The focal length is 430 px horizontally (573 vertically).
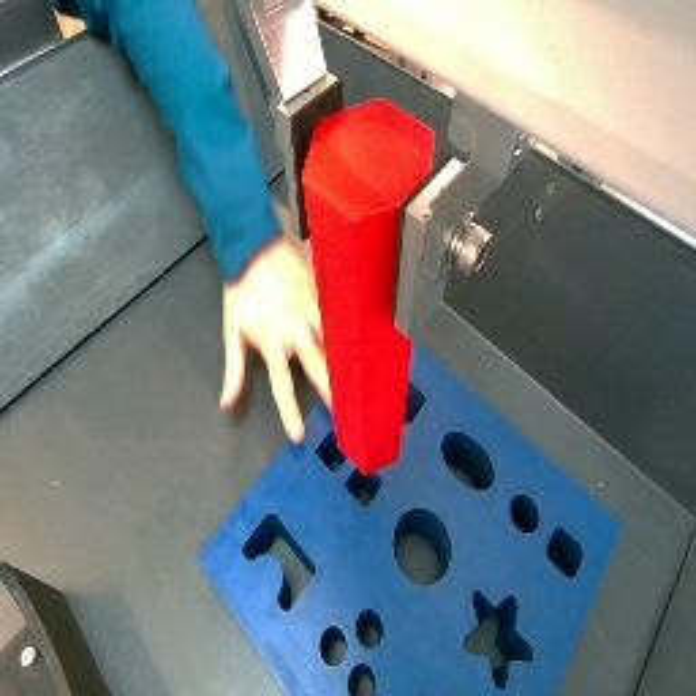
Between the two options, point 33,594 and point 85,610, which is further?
point 85,610

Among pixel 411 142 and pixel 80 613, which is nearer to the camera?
pixel 411 142

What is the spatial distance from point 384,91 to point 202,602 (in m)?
0.40

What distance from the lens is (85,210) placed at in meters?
0.46

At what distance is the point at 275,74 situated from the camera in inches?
4.68

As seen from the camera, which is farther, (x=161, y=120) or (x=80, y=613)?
(x=161, y=120)

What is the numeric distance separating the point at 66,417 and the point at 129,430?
2.74 inches

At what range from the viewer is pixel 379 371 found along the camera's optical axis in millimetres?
162

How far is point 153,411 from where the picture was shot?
0.43 meters

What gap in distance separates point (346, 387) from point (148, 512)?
0.29m

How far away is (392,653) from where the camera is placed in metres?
0.28

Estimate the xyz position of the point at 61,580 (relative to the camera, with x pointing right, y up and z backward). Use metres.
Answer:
(-0.238, -0.149, -0.358)

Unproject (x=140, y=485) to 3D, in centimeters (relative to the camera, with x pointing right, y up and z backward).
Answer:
(-18.7, -9.6, -39.4)

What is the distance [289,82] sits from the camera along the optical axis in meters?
0.12

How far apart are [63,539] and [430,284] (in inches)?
15.55

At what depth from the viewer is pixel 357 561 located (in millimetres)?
311

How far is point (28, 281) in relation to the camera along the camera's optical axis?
1.421ft
